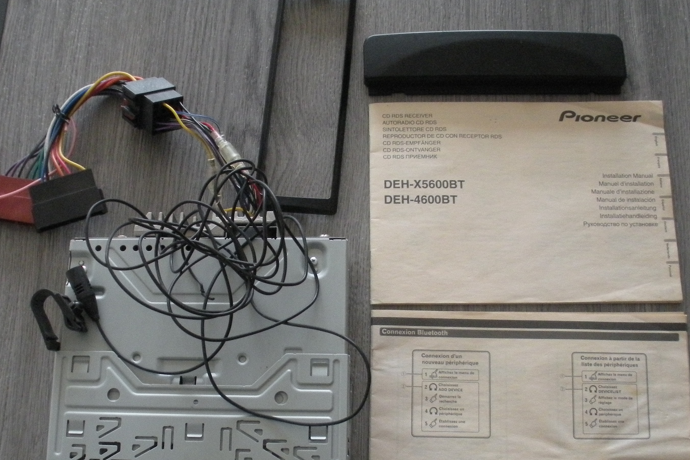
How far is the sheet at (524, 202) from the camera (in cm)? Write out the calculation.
Edges: (369, 202), (672, 202)
True size: about 21.2 cm
Size in pixels = 672 - 369 = 303 px
Focal length: about 940 px
Depth = focal length * true size / size in pixels = 940 * 21.2 / 303 = 65.8 cm
